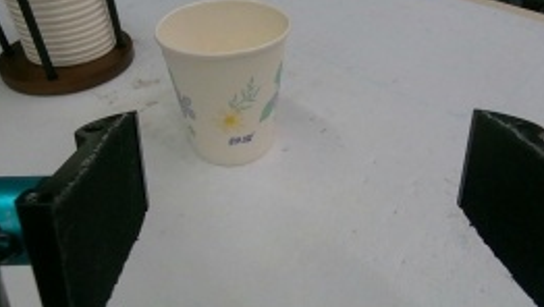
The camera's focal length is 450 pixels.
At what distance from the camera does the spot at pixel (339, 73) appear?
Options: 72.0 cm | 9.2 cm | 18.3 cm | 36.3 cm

36.3 cm

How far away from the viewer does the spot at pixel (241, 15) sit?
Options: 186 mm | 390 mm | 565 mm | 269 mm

269 mm

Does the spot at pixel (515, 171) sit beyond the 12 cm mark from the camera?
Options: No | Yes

No

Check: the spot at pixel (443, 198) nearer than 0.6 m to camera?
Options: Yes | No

Yes

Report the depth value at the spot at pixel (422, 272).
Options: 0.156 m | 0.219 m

0.219 m

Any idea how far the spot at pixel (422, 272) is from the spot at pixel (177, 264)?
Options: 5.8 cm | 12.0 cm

12.0 cm

